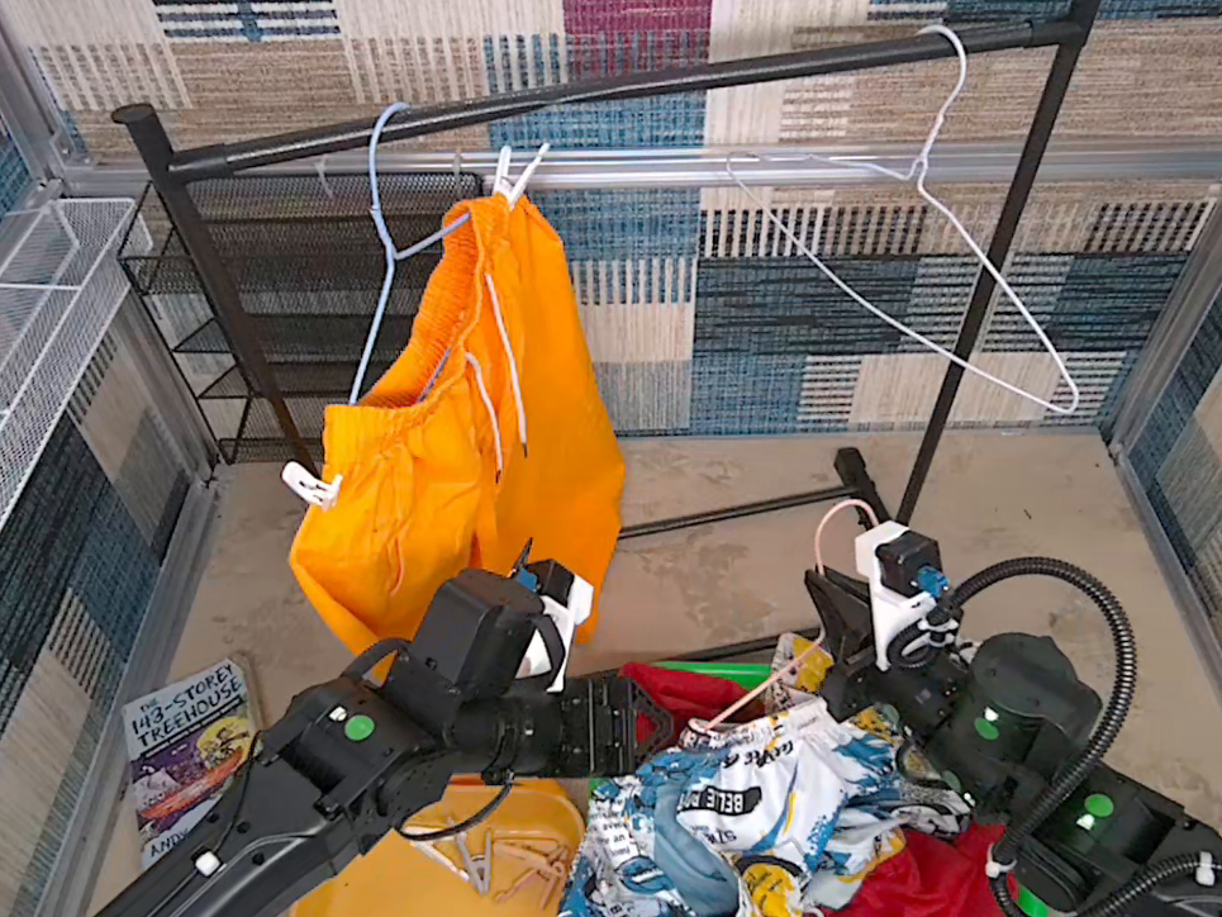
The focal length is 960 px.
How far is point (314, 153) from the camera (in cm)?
60.3
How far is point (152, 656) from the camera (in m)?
1.08
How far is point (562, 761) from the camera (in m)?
0.64
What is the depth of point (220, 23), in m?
0.86
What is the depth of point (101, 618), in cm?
104.7
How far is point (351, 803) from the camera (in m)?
0.48
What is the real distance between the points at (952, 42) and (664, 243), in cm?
45.5
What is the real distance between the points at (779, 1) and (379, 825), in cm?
76.3
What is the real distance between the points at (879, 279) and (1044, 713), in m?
0.70
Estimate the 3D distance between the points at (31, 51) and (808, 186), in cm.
74.8
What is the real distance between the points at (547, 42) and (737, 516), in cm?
54.5
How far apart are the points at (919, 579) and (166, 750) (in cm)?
74.7
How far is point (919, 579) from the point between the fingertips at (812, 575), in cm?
14.4
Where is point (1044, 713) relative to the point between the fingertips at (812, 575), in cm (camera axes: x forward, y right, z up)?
-19.8, 8.8, -6.7
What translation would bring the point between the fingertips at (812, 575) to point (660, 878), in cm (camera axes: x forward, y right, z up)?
-1.2, -11.4, -22.3
